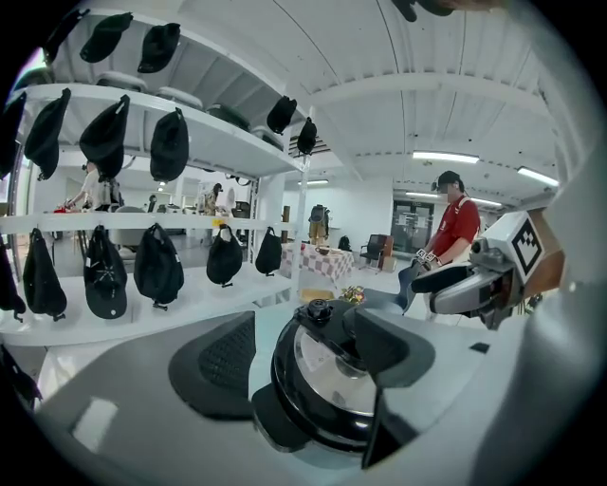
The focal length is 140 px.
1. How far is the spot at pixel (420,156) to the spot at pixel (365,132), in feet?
~3.6 feet.
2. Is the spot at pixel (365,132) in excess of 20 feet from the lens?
No.
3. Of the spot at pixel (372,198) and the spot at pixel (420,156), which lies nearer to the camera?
The spot at pixel (420,156).
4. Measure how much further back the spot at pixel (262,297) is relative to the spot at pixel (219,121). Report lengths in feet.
~1.2 feet.
